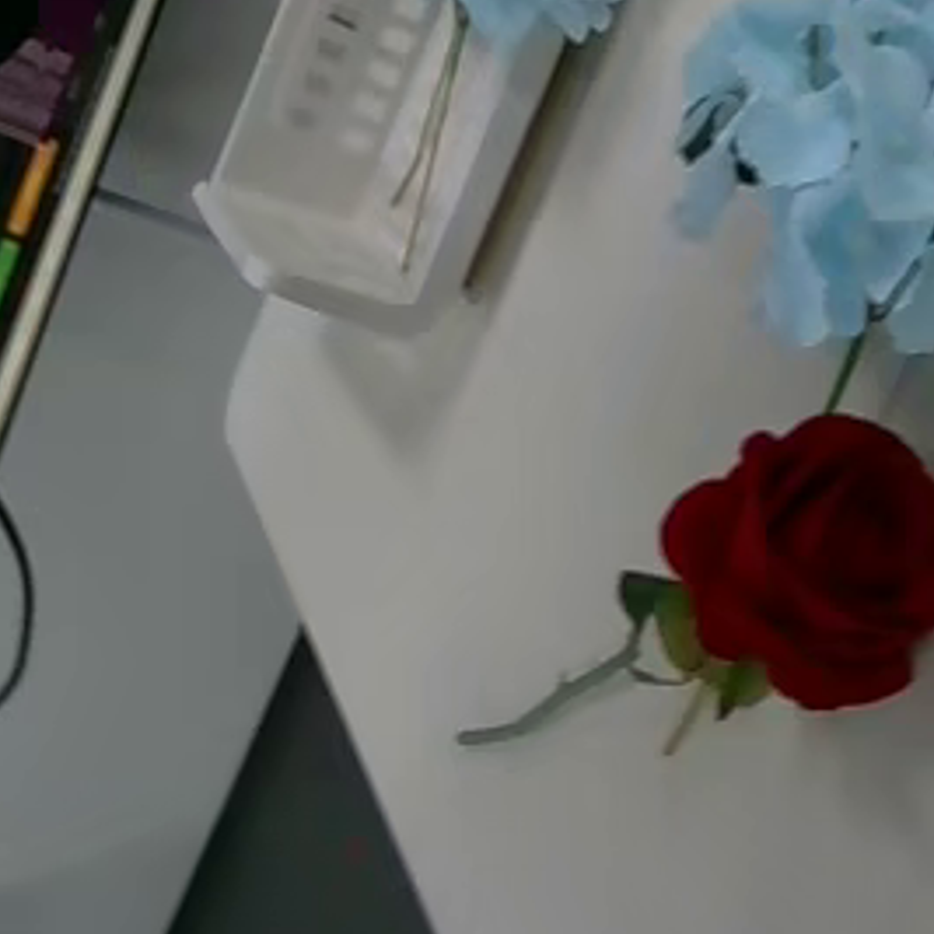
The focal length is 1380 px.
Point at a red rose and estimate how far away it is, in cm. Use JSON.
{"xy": [837, 561], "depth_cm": 37.4}
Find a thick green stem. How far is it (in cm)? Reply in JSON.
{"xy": [620, 662], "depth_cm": 53.3}
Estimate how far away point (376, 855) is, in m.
2.366
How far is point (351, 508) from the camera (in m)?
0.845
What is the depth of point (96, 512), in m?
2.732
